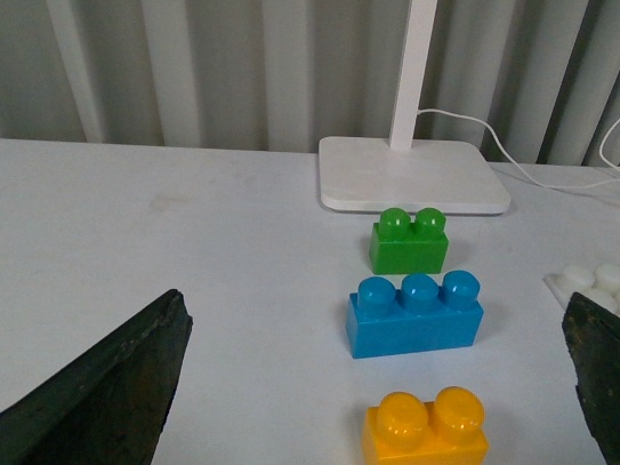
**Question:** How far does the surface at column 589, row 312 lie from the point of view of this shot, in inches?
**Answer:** 3.5 in

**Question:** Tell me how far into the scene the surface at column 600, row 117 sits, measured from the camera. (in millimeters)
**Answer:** 598 mm

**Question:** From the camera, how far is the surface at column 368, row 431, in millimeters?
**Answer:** 257 mm

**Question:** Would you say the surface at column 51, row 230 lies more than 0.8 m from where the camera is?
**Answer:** nope

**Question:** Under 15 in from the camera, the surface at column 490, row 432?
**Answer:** yep

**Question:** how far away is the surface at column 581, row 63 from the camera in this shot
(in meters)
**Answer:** 0.578 m

